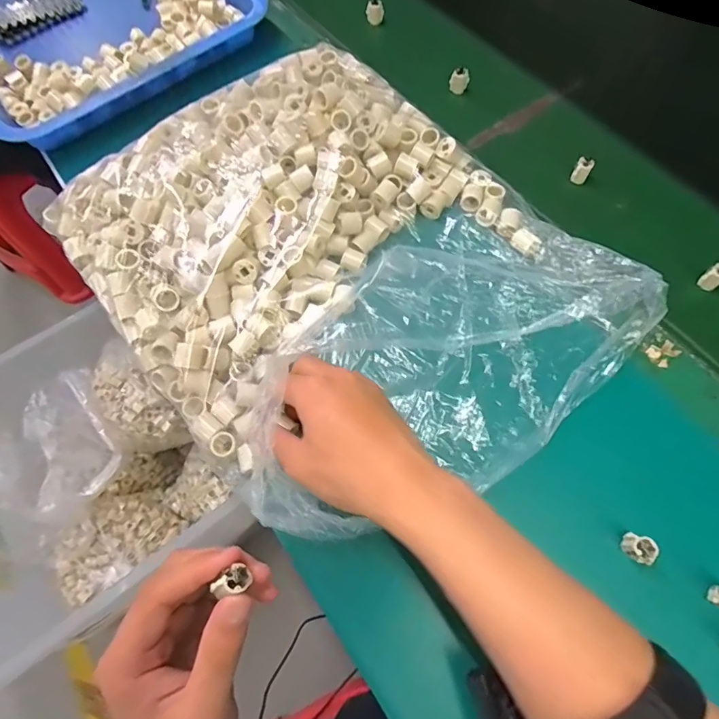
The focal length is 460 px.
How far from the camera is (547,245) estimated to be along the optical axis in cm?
39.0

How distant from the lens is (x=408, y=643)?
0.329 meters

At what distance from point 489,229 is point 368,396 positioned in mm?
219

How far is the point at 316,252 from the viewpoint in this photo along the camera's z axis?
39.5cm

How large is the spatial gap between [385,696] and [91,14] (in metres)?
0.861

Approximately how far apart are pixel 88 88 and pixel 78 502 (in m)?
0.701

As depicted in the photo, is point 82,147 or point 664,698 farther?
point 82,147

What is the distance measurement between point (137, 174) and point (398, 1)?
39.8cm

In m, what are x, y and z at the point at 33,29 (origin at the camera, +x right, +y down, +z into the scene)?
(-0.405, -0.410, 0.568)

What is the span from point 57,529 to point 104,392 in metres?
0.267

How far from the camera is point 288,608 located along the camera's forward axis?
70.7 centimetres

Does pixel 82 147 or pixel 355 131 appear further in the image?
pixel 82 147

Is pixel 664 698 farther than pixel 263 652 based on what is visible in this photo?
No

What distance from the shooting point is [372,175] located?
422 mm

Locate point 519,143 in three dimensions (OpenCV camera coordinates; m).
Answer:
(0.169, -0.227, 0.481)

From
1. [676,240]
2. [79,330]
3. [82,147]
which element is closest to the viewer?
[676,240]

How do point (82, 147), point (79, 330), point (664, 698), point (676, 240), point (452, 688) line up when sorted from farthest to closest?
point (79, 330), point (82, 147), point (676, 240), point (452, 688), point (664, 698)

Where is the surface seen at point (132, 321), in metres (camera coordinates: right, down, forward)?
(-0.182, -0.030, 0.365)

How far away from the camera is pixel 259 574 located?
25.1 cm

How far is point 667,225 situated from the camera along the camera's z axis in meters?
0.421

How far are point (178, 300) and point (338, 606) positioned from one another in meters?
0.263

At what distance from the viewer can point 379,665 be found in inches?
12.68

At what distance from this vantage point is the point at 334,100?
0.424 metres
